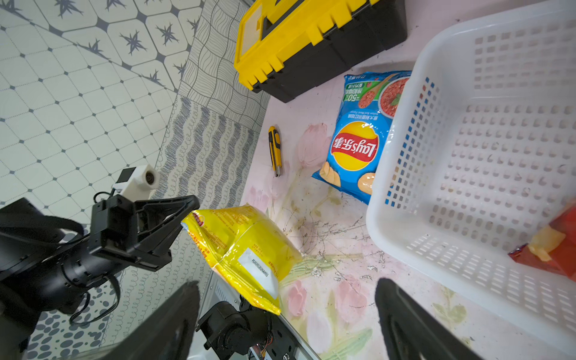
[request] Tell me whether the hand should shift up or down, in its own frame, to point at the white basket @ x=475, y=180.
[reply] down
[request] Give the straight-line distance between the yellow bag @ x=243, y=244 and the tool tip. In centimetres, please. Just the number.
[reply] 19.4
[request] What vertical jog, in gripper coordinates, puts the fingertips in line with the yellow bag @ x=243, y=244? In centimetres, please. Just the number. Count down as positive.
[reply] 11.4
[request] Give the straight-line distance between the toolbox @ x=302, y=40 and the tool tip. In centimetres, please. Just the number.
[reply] 39.9
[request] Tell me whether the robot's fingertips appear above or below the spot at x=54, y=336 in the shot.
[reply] above
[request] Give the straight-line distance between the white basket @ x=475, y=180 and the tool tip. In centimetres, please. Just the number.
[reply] 31.9
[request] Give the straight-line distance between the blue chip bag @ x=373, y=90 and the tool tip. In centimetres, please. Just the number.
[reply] 33.0
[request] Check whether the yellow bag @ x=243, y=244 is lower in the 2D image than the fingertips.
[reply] no
